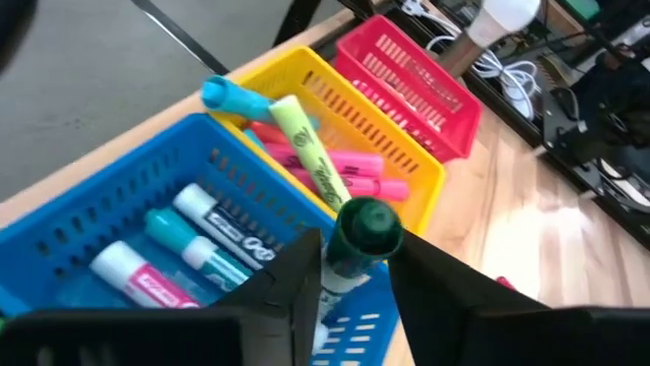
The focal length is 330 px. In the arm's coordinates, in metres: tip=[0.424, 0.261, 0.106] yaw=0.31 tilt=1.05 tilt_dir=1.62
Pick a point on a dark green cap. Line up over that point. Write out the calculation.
Dark green cap: pixel (365, 229)
Spot straight below the gripper: (264, 325)
Gap right in the picture ≈ -0.011 m, after correcting for the viewing angle (in raw pixels, the point is right of the landing spot)
Gap up in the picture ≈ -0.009 m, after correcting for the viewing angle (in raw pixels, the point is above the landing spot)
Picture right, in the arm's axes = (cos(yaw), sin(yaw)) = (cos(0.31), sin(0.31)) = (0.952, 0.305)
Picture up, in the arm's axes = (-sin(yaw), cos(yaw)) = (-0.305, 0.952)
Move = gap right × picture right + gap up × picture up = -0.011 × (0.952, 0.305) + (-0.009) × (-0.305, 0.952) = (-0.008, -0.012) m
Goal = tip + move = (0.424, 0.261) + (-0.008, -0.012) = (0.416, 0.249) m
Length of the move = √((-0.008)² + (-0.012)²) = 0.014 m
Lined up already (within 0.02 m)? 0.014 < 0.02, so yes
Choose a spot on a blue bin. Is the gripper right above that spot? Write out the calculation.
Blue bin: pixel (123, 220)
Spot straight below the gripper: (264, 325)
Gap right in the picture ≈ -0.086 m
Gap up in the picture ≈ 0.036 m
Picture right, in the arm's axes = (cos(yaw), sin(yaw)) = (cos(0.31), sin(0.31)) = (0.952, 0.305)
Picture up, in the arm's axes = (-sin(yaw), cos(yaw)) = (-0.305, 0.952)
Move = gap right × picture right + gap up × picture up = -0.086 × (0.952, 0.305) + 0.036 × (-0.305, 0.952) = (-0.093, 0.008) m
Goal = tip + move = (0.424, 0.261) + (-0.093, 0.008) = (0.331, 0.269) m
Length of the move = √((-0.093)² + 0.008²) = 0.093 m
Lined up (within 0.02 m)? 0.093 ≥ 0.02, so no
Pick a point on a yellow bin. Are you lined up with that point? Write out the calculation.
Yellow bin: pixel (385, 132)
Spot straight below the gripper: (264, 325)
Gap right in the picture ≈ 0.066 m
Gap up in the picture ≈ 0.142 m
Picture right, in the arm's axes = (cos(yaw), sin(yaw)) = (cos(0.31), sin(0.31)) = (0.952, 0.305)
Picture up, in the arm's axes = (-sin(yaw), cos(yaw)) = (-0.305, 0.952)
Move = gap right × picture right + gap up × picture up = 0.066 × (0.952, 0.305) + 0.142 × (-0.305, 0.952) = (0.020, 0.155) m
Goal = tip + move = (0.424, 0.261) + (0.020, 0.155) = (0.444, 0.416) m
Length of the move = √(0.020² + 0.155²) = 0.156 m
Lined up (within 0.02 m)? 0.156 ≥ 0.02, so no
